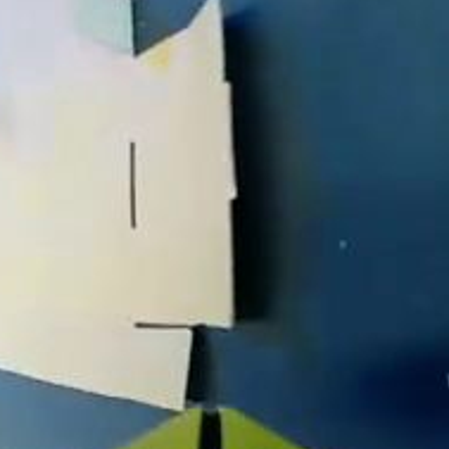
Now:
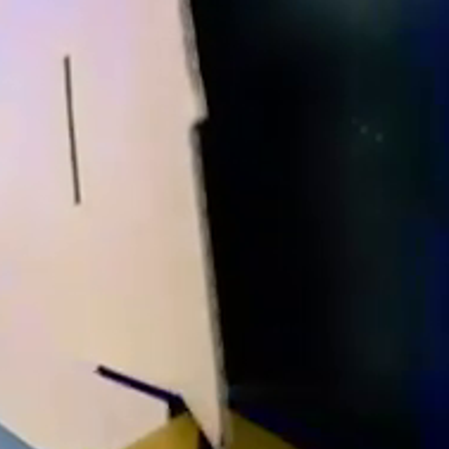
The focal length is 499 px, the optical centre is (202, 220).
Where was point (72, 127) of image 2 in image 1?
[135, 185]
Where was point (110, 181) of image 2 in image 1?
[160, 219]
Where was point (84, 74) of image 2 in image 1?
[145, 160]
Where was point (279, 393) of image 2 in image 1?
[250, 325]
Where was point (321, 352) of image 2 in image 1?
[271, 302]
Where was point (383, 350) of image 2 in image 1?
[299, 299]
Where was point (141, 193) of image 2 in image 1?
[180, 227]
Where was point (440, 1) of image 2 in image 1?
[333, 156]
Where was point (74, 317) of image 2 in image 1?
[122, 297]
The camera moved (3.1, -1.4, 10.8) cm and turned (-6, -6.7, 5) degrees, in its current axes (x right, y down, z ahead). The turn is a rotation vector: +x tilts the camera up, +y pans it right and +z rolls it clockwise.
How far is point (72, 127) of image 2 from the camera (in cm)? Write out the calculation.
In image 1: (135, 185)
Lens distortion: too large to triangulate
Depth ~ 14.0 cm
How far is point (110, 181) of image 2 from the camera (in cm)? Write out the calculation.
In image 1: (160, 219)
Lens distortion: small
Corrected for the turn = (160, 219) rotated by (6, 6.7, -5) degrees = (216, 168)
Shift in x = 216 - 110 = 106 px
Pixels from centre = 216 - 202 = 14 px
Depth = (focal length * move right - pixels from centre * move ahead) / shift = (499 * 3.1 - 14 * 10.8) / 106 = (1546.9 - 151.2) / 106 = 1395.7 / 106 = 13.2 cm
